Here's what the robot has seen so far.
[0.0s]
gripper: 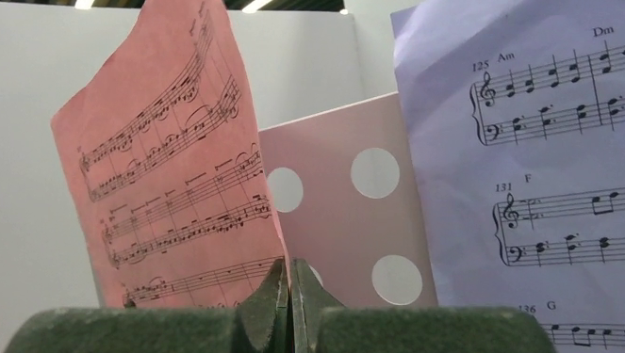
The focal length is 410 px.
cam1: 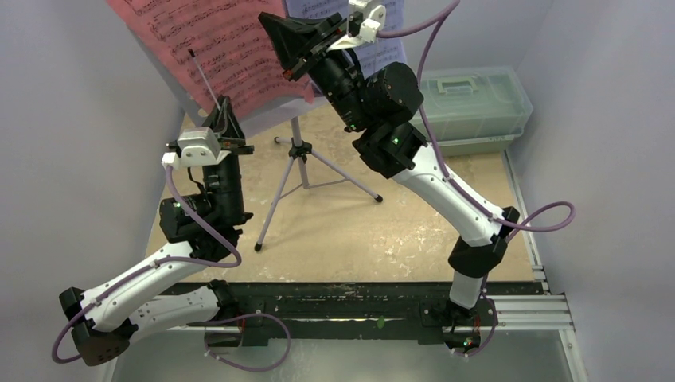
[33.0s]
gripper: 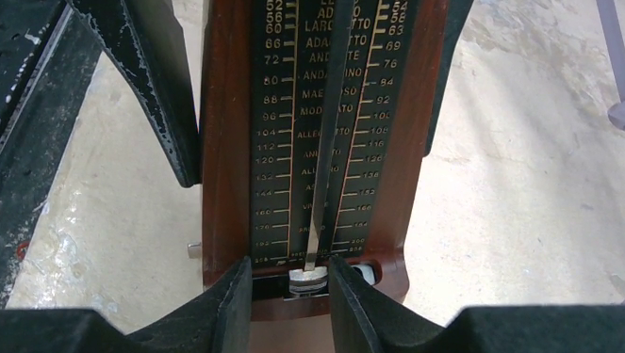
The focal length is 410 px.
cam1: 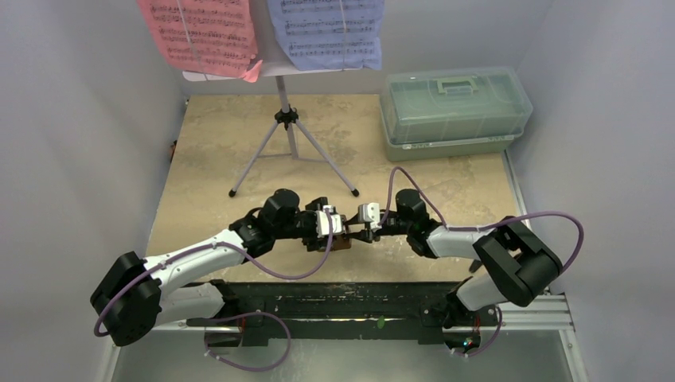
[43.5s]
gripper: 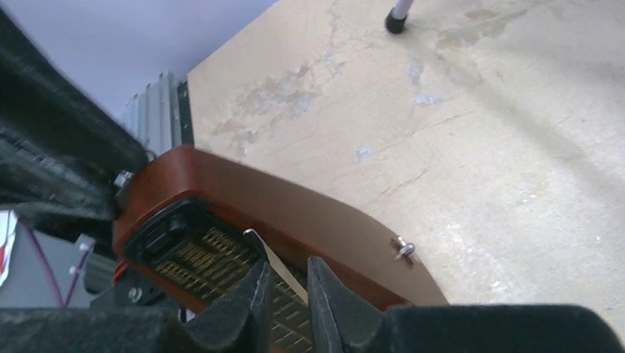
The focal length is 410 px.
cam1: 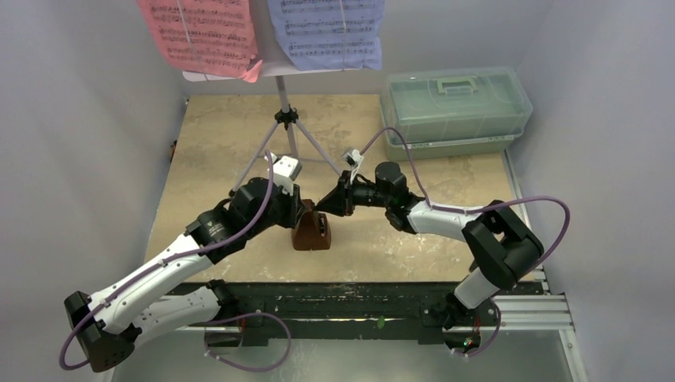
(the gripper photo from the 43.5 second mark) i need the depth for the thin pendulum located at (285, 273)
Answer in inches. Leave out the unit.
6.3

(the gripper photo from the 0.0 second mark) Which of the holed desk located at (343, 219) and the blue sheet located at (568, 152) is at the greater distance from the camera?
holed desk

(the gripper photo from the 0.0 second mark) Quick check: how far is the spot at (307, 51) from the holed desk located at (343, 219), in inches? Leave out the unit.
22.7

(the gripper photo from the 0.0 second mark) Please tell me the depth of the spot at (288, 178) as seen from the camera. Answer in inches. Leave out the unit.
7.4

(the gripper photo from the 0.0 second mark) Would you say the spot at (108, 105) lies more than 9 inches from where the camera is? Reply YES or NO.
NO

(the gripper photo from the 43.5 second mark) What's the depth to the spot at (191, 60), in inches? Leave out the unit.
25.1

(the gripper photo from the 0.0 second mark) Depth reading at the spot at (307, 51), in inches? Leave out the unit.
27.6

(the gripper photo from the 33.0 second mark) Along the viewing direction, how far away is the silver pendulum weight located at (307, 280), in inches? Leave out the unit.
5.8

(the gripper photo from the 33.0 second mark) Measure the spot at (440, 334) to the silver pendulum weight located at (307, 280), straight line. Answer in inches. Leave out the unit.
4.2

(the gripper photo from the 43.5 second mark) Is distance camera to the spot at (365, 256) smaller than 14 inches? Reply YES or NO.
YES

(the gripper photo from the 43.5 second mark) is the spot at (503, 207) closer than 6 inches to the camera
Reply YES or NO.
NO

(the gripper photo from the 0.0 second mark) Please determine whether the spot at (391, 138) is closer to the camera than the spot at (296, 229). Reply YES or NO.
YES

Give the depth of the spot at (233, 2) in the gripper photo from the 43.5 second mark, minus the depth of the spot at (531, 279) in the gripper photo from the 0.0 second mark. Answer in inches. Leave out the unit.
17.9

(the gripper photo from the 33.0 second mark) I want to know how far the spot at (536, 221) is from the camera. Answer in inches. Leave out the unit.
11.8

